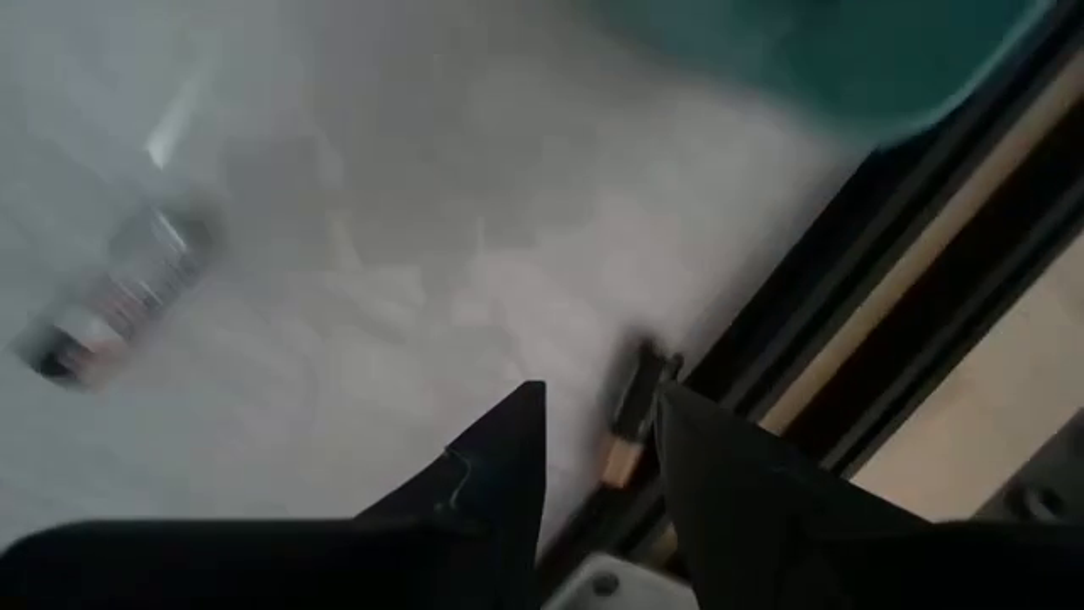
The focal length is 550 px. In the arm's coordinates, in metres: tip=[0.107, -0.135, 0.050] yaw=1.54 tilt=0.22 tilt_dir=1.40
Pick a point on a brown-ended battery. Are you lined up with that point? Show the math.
Brown-ended battery: at (630, 421)
Spot straight below the gripper: (537, 290)
Gap right in the picture ≈ 0.029 m
Gap up in the picture ≈ -0.045 m
Picture right, in the arm's axes = (cos(yaw), sin(yaw)) = (cos(1.54), sin(1.54)) = (0.031, 1.000)
Picture up, in the arm's axes = (-sin(yaw), cos(yaw)) = (-1.000, 0.031)
Move = gap right · picture right + gap up · picture up = 0.029 · (0.031, 1.000) + (-0.045) · (-1.000, 0.031) = (0.046, 0.028) m
Goal = tip + move = (0.107, -0.135) + (0.046, 0.028) = (0.153, -0.107) m
Length of the move = √(0.046² + 0.028²) = 0.054 m
Lined up (within 0.02 m)? 0.054 ≥ 0.02, so no
